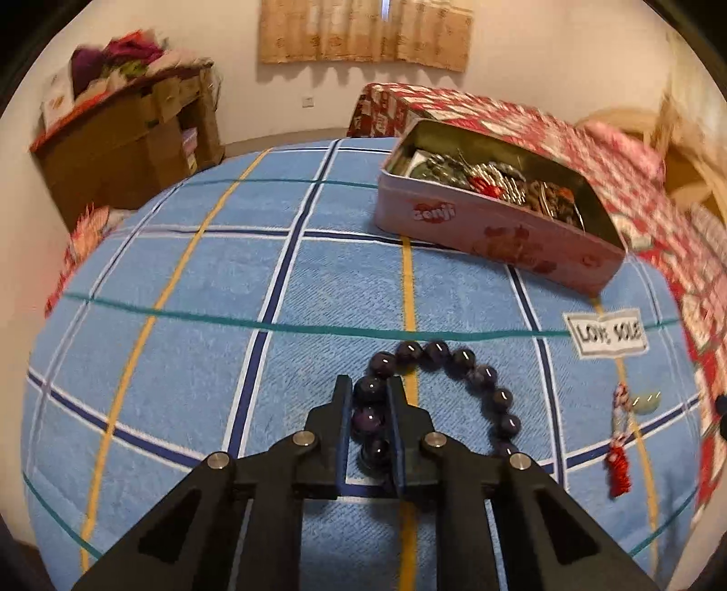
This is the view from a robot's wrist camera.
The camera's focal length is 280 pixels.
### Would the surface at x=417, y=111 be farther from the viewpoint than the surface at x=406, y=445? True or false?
True.

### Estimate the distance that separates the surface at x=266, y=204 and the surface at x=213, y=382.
Roughly 15.2 centimeters.

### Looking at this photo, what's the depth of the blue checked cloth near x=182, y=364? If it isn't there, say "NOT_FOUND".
Roughly 12.5 centimeters.

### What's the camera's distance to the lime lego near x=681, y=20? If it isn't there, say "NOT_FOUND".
NOT_FOUND

